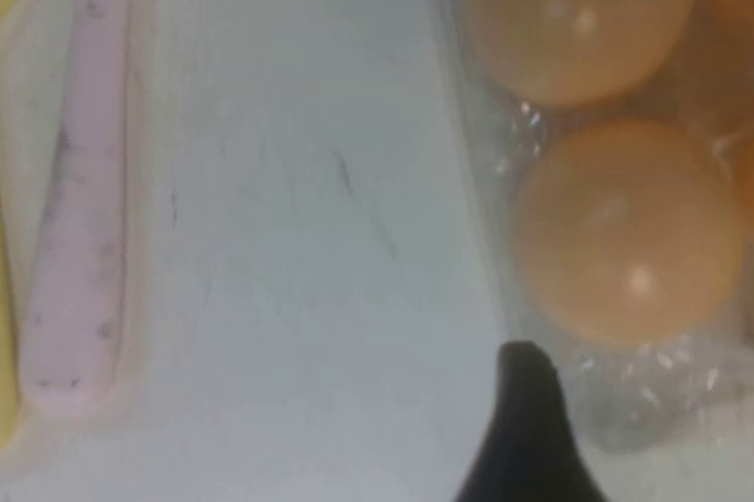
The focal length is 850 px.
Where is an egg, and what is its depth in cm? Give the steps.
Location: (628, 232)
Opposite edges: (516, 257), (737, 211)
Span in pixels = √((737 − 516)² + (257 − 211)²) = 226 px
Actual span ≈ 4.3 cm
Distance from the camera = focal length × actual span / span in pixels = 850 × 4.3 / 226 = 16.2 cm
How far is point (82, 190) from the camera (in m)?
0.211
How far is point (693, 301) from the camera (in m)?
0.163
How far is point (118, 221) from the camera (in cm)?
21.2
